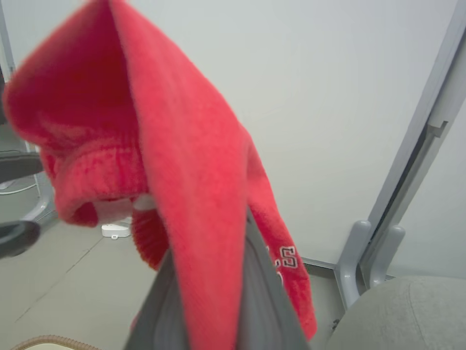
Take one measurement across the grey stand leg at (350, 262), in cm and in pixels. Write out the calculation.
True size ≈ 21.2 cm
Endpoints: (342, 303), (359, 220)
Apparent size = sqrt((359 - 342)^2 + (303 - 220)^2) = 85 px
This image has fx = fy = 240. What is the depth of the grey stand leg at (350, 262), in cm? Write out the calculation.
Depth = focal length * true size / apparent size = 240 * 21.2 / 85 = 59.9 cm
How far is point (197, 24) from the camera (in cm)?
47.2
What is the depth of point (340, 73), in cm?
45.3
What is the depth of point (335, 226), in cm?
60.4
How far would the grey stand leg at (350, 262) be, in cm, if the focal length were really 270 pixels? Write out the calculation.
Depth = focal length * true size / apparent size = 270 * 21.2 / 85 = 67.3 cm
